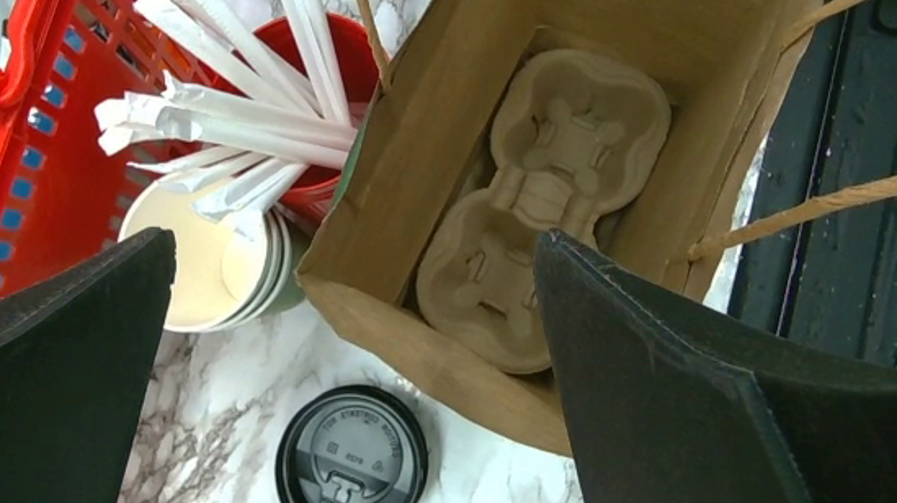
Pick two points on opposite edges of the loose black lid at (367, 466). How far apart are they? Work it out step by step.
Actual span ≈ 9.6 cm
Endpoints: (275, 466), (427, 466)
Span in pixels = 427 − 275 = 152 px
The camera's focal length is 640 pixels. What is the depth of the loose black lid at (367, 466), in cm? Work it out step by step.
Distance = focal length × actual span ÷ span in pixels = 640 × 9.6 ÷ 152 = 40.4 cm
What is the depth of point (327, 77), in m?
0.379
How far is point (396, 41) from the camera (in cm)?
51.4
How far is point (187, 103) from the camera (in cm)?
30.4
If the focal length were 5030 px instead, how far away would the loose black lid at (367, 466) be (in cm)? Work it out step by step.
Distance = focal length × actual span ÷ span in pixels = 5030 × 9.6 ÷ 152 = 317.7 cm
